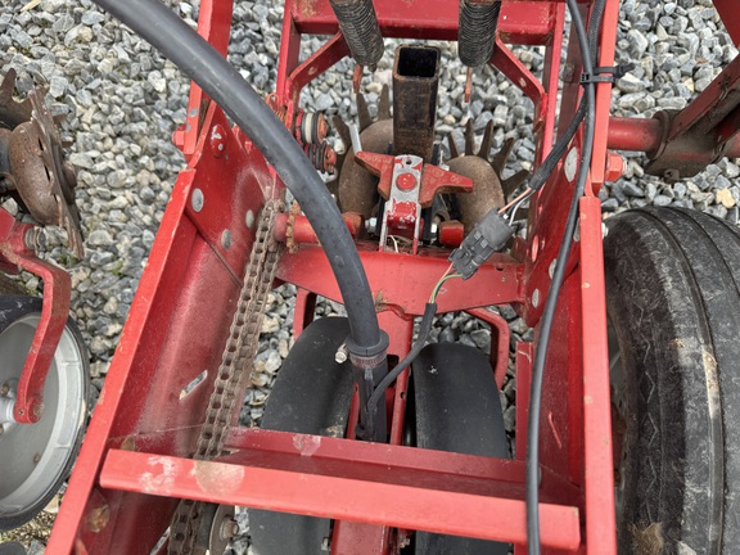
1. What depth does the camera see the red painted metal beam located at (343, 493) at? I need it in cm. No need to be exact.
65 centimeters
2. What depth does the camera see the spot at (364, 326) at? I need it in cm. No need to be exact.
74 centimeters
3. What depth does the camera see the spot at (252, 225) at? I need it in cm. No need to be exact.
96 centimeters
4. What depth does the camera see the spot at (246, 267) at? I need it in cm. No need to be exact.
94 centimeters
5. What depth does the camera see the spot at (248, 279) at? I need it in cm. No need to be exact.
92 centimeters
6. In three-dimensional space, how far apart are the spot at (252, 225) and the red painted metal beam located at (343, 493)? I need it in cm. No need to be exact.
38 centimeters
